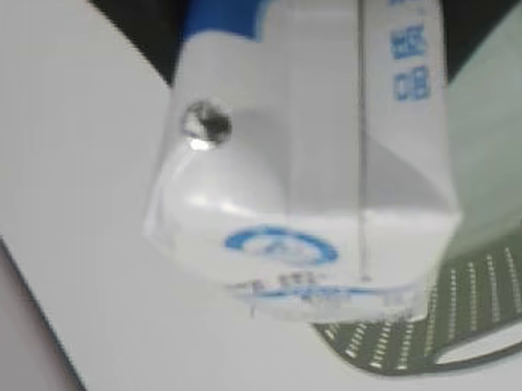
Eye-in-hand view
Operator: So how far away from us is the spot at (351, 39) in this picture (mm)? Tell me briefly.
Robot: Approximately 85 millimetres.
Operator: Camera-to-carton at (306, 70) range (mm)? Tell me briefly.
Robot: Its depth is about 84 millimetres.
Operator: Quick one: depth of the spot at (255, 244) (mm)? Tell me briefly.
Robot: That's 84 millimetres.
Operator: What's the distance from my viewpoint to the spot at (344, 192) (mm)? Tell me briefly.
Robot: 78 millimetres from the camera.
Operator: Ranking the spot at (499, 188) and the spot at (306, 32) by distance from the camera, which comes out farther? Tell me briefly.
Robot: I'd go with the spot at (499, 188).
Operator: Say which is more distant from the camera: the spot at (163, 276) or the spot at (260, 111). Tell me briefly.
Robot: The spot at (163, 276) is further.
